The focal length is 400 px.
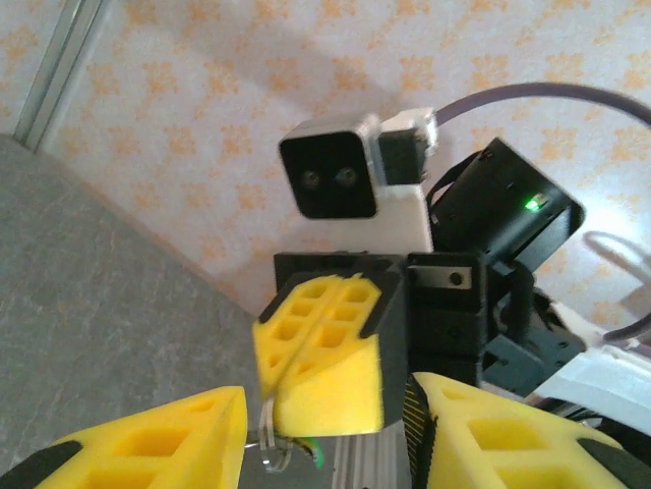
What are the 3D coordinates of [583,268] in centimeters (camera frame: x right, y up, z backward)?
(42.3, -3.7, -63.8)

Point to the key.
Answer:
(313, 454)

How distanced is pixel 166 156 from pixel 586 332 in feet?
2.007

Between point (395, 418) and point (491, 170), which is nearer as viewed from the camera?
point (395, 418)

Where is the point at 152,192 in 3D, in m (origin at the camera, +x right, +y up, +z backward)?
(-0.289, 0.092, -0.684)

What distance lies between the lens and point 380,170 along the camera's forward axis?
0.172 m

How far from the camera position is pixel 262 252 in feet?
2.320

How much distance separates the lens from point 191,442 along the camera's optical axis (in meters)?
0.065

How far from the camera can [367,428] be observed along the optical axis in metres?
0.129

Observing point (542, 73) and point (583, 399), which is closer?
point (583, 399)

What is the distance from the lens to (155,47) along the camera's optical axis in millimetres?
578

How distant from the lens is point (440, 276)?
17.9cm

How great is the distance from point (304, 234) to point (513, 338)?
0.466 metres

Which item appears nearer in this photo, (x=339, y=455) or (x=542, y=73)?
(x=542, y=73)

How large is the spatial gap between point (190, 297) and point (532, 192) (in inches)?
21.51

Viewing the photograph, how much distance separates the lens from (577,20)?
49.3 centimetres

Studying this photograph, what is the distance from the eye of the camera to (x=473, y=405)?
0.075 meters

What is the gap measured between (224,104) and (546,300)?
1.659 ft
